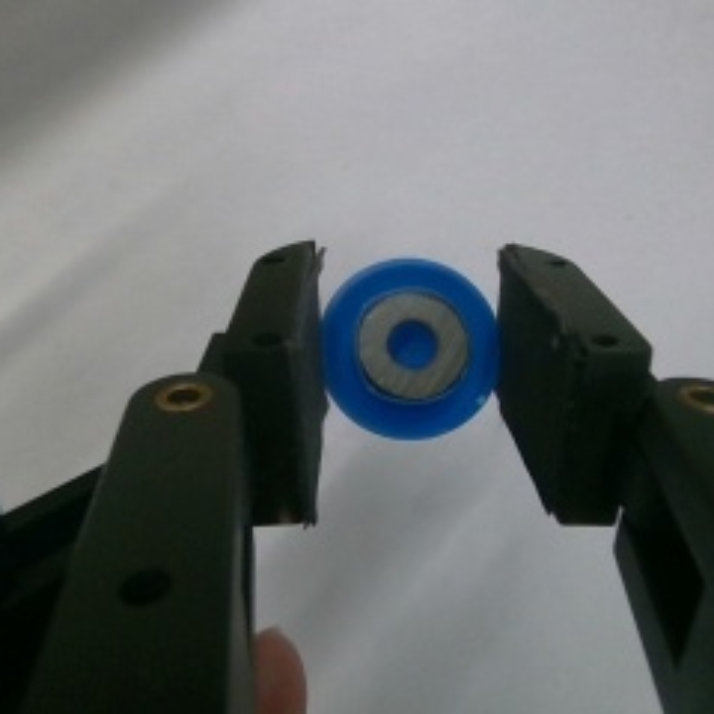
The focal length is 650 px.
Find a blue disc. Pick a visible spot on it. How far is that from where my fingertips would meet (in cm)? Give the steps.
Where the fingertips would meet: at (400, 329), depth ≈ 10.8 cm
Blue disc: at (400, 417), depth ≈ 9.8 cm
Forward = object depth - fingertip depth = 9.8 - 10.8 = -1.0 cm
Right of the fingertips ≈ 0.0 cm
Down from the fingertips ≈ 1.4 cm
Distance = √(forward² + right² + down²) = √((-1.0)² + 0.0² + 1.4²) = 1.7 cm
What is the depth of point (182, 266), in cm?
16.6
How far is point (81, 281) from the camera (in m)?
0.16
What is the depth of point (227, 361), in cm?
8.2
